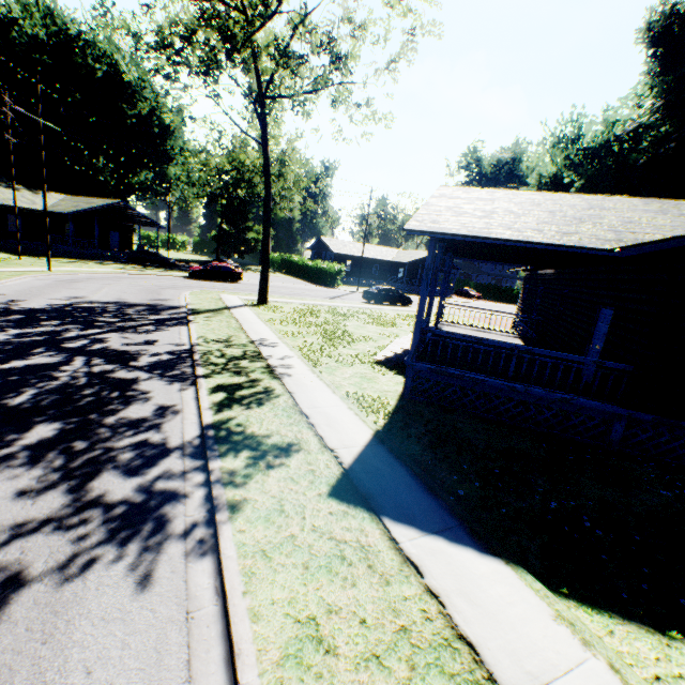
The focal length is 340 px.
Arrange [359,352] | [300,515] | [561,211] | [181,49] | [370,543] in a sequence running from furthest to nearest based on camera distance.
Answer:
1. [181,49]
2. [359,352]
3. [561,211]
4. [300,515]
5. [370,543]

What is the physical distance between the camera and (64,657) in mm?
2893

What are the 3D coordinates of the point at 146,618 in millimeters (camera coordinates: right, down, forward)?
(-1879, 2637, 3277)

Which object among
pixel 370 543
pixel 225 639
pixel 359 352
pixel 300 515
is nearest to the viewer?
pixel 225 639

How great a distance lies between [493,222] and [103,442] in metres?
9.72

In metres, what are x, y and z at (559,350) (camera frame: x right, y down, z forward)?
(8.51, 0.32, 13.45)

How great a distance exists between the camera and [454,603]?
12.2ft

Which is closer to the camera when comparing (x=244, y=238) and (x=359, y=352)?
(x=359, y=352)

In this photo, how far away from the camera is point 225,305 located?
1983 cm

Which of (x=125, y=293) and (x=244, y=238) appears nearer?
(x=125, y=293)

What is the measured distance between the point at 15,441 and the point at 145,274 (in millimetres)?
28091

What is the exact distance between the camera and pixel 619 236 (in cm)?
773

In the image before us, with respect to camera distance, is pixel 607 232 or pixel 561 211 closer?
pixel 607 232

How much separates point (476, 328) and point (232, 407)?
1443cm

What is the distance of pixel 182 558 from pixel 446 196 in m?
11.8

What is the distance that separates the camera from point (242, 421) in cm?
698

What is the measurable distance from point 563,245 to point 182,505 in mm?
8539

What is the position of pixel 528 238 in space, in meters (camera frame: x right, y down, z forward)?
(4.14, -2.32, 7.63)

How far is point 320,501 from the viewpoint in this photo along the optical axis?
4992 millimetres

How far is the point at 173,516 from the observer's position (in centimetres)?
452

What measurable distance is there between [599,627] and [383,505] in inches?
106

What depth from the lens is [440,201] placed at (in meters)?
10.8

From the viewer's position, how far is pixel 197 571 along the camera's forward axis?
12.5 feet
